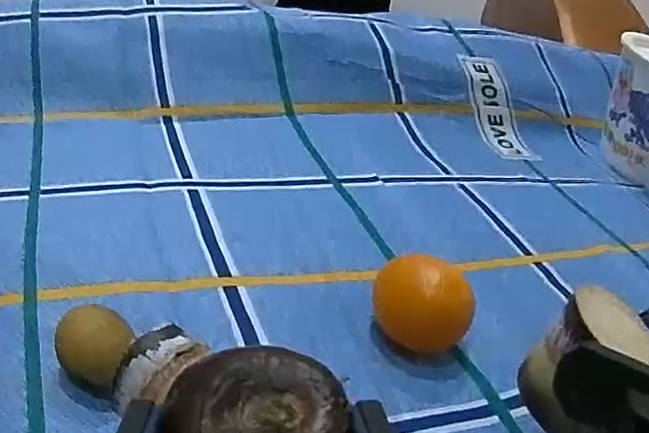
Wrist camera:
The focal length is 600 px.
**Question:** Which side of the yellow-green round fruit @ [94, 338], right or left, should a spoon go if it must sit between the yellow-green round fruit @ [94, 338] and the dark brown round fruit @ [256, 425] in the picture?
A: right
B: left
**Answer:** A

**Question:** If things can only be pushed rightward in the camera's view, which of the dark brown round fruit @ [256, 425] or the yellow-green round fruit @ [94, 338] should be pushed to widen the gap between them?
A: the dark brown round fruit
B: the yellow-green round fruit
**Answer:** A

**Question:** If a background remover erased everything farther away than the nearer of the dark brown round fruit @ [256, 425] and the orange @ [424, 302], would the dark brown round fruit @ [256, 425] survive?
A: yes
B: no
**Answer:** A

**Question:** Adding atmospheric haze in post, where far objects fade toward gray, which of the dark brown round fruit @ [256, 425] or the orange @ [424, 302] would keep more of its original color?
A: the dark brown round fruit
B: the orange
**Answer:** A

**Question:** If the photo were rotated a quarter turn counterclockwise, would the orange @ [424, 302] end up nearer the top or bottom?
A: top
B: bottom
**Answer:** A

